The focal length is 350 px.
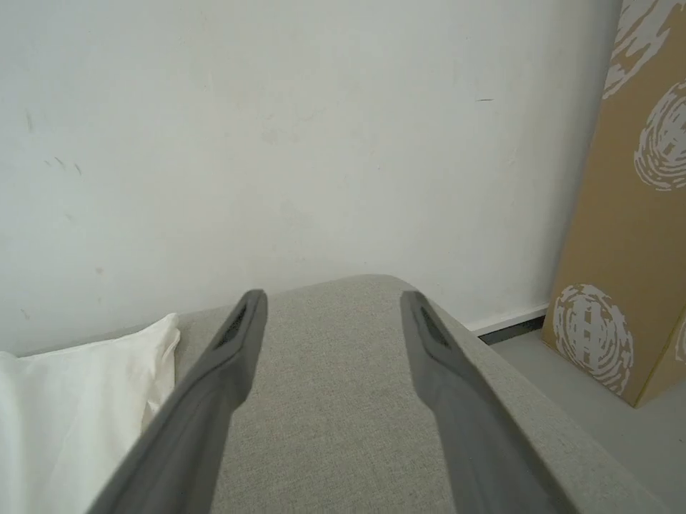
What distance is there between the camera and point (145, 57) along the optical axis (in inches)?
17.20

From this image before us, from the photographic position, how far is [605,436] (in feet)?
1.982

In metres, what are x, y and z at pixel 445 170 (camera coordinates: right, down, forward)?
(0.183, -0.156, 0.636)

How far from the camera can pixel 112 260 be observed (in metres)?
0.518

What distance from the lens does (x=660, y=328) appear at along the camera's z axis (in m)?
0.584

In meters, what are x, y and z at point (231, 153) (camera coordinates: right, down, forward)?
(-0.166, -0.152, 0.514)

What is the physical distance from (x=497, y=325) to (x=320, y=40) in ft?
2.248

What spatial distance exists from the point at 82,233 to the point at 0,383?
224 millimetres

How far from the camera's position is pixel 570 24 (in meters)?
0.598

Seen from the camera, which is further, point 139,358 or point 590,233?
point 590,233

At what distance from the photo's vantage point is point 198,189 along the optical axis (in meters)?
0.519

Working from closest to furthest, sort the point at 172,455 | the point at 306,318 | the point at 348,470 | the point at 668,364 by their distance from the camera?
the point at 172,455, the point at 348,470, the point at 306,318, the point at 668,364

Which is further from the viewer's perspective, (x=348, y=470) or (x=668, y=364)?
(x=668, y=364)

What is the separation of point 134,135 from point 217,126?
110 millimetres

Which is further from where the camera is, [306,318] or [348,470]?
[306,318]

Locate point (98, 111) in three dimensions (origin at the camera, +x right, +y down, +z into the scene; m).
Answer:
(-0.319, -0.190, 0.442)

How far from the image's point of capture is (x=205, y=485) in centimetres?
6.5

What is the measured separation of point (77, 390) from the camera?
32.7cm

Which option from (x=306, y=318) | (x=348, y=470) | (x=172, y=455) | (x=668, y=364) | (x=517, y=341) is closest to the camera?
(x=172, y=455)

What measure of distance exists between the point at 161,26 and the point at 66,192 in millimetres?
254

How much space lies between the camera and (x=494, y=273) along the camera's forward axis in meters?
0.768

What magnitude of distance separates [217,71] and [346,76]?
184mm

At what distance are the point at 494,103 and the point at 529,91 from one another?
0.251 ft
